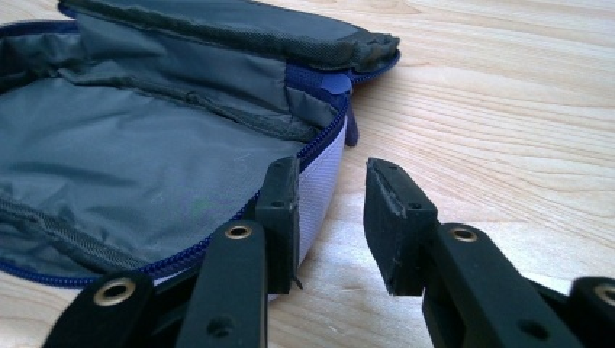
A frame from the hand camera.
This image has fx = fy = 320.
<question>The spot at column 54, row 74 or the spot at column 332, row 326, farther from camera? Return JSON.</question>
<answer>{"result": "spot at column 54, row 74"}</answer>
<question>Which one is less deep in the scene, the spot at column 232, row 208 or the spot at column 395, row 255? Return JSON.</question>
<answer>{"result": "spot at column 395, row 255"}</answer>
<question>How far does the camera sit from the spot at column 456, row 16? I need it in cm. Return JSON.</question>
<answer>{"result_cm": 22.9}</answer>
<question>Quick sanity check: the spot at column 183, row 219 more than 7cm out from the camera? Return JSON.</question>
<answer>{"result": true}</answer>
